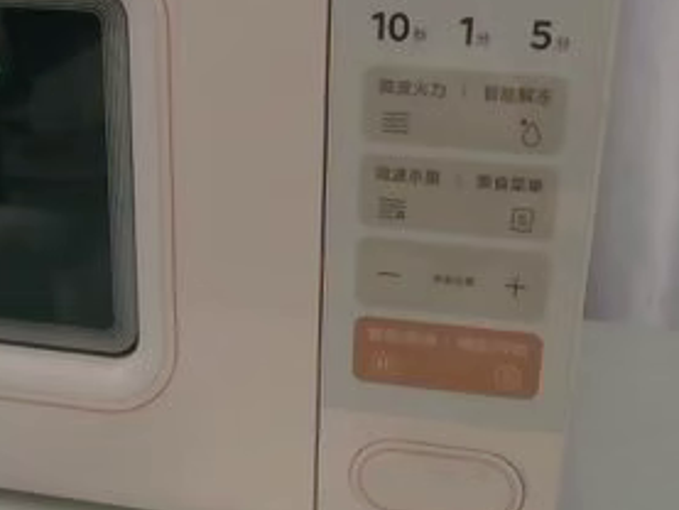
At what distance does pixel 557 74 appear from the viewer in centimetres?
26.9

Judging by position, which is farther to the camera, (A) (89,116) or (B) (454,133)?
(A) (89,116)

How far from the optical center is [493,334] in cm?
30.0

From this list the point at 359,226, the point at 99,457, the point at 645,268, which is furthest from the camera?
the point at 645,268

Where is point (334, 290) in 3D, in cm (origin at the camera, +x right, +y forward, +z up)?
(-0.1, 30.5, -1.1)

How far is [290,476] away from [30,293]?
0.109m

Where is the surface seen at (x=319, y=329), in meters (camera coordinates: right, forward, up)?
(-0.006, 0.311, -0.024)

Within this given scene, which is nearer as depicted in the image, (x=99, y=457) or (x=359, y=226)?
(x=359, y=226)

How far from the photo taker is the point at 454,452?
316 millimetres

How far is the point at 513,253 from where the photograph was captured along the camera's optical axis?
0.289m

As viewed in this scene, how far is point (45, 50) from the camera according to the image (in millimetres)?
300

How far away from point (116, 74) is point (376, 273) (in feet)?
0.333

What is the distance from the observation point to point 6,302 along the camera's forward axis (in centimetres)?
33.7

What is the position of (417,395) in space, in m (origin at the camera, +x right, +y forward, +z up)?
(0.025, 0.311, -0.045)

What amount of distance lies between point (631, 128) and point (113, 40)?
0.394 metres

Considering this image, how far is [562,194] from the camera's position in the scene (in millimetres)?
280

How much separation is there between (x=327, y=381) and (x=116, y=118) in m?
0.108

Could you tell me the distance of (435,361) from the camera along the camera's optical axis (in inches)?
12.05

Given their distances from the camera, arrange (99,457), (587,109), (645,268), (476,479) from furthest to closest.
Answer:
(645,268) → (99,457) → (476,479) → (587,109)

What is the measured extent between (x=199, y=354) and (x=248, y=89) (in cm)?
9.1

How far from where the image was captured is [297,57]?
28.2 cm

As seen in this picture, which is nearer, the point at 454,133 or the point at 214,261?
the point at 454,133
